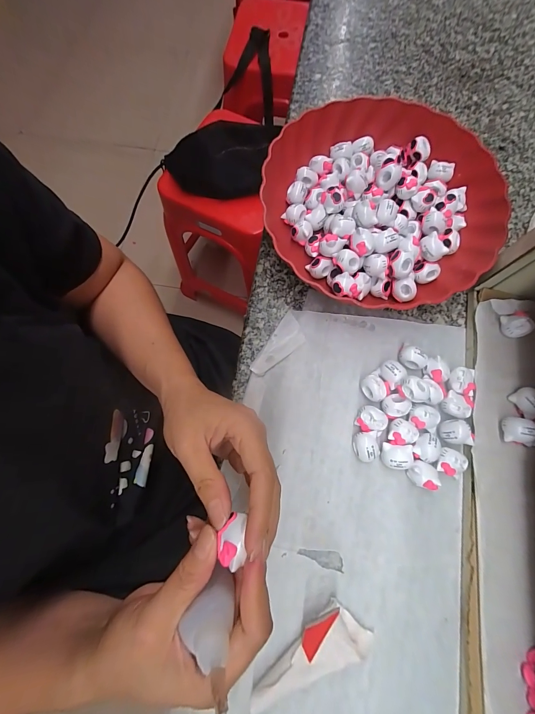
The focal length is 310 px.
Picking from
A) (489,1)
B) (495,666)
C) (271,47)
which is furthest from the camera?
(271,47)

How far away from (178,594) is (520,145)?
0.595 metres

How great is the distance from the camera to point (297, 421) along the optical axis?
0.959ft

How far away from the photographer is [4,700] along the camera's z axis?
0.227 m

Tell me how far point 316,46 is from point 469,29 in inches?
10.04

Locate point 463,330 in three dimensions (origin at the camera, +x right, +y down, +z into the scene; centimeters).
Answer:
(20.6, -2.9, 31.3)

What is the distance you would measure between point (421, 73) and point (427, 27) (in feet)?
0.393

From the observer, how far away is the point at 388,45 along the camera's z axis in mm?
437

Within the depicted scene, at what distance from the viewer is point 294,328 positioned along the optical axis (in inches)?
12.04

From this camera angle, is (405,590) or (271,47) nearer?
(405,590)

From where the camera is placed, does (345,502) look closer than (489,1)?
Yes

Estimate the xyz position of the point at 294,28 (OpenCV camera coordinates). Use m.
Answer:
(0.091, -1.040, 0.902)

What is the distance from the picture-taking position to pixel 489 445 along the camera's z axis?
0.270m

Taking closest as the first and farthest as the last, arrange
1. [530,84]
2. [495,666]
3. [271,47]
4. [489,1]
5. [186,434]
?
[186,434]
[495,666]
[530,84]
[489,1]
[271,47]

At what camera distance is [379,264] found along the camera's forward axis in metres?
0.287

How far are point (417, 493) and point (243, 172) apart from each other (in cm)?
68.4

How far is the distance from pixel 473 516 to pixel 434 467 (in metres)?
0.048

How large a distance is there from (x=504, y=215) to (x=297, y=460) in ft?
1.043

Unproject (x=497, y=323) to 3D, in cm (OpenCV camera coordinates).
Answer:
(22.8, -3.4, 29.4)

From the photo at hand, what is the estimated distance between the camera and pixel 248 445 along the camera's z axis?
0.626ft

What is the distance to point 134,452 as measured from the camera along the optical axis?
31.1 cm

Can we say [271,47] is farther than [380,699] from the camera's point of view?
Yes

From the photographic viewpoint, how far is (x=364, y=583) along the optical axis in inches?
10.43
